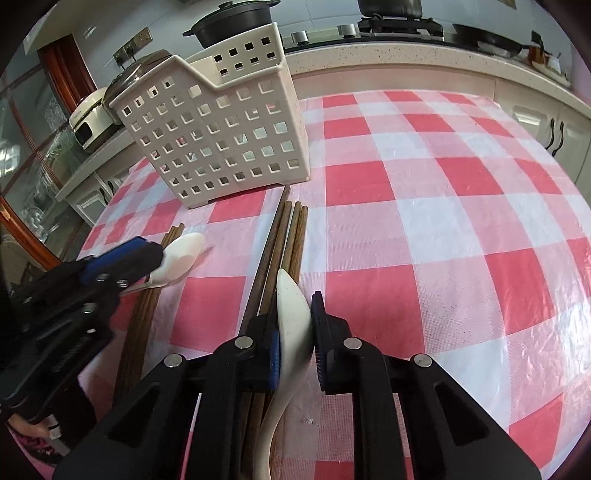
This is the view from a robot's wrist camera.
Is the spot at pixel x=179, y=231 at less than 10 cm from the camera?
No.

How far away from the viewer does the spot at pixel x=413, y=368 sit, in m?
Roughly 0.063 m.

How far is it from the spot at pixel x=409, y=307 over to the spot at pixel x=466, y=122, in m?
Roughly 0.281 m.

